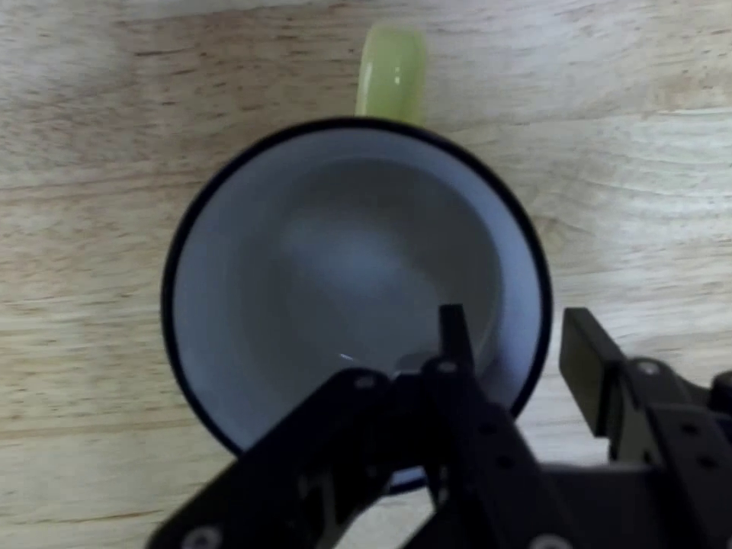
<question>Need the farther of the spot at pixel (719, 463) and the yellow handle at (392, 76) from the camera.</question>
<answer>The yellow handle at (392, 76).</answer>
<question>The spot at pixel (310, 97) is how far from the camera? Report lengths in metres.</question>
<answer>About 0.215 m.</answer>
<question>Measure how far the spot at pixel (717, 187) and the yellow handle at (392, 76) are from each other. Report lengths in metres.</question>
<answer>About 0.131 m.</answer>
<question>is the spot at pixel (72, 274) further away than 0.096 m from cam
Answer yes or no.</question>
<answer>Yes.</answer>
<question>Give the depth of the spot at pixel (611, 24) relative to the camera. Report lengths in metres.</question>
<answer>About 0.200 m.</answer>
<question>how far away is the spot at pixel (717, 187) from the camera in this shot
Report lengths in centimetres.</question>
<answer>About 20.3 cm.</answer>
